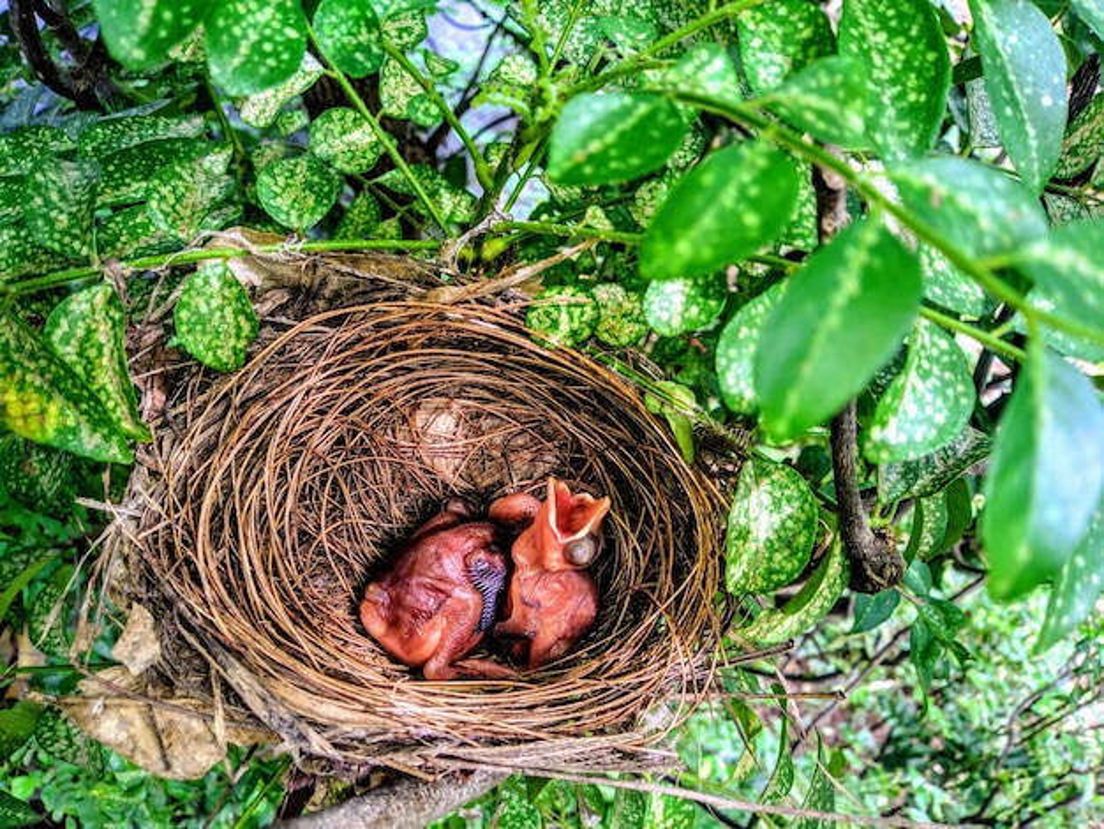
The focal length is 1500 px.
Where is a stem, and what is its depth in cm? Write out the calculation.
Position in the image: (381, 134)
Edge pixels: (307, 27), (447, 231)
Size in the image = sqrt((447 - 307)**2 + (231 - 27)**2) = 247 px
Actual size ~ 5.4 cm
Distance from the camera = focal length * actual size / size in the image = 1500 * 5.4 / 247 = 32.8 cm
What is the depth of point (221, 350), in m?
0.324
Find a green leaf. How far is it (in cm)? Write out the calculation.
Position in the image: (835, 327)
Edge pixels: (768, 431), (893, 235)
Size in the image = sqrt((893 - 768)**2 + (431 - 235)**2) = 232 px
Actual size ~ 3.3 cm
Distance from the camera = focal length * actual size / size in the image = 1500 * 3.3 / 232 = 21.3 cm
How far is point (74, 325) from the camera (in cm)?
29.9
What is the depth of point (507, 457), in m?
0.431
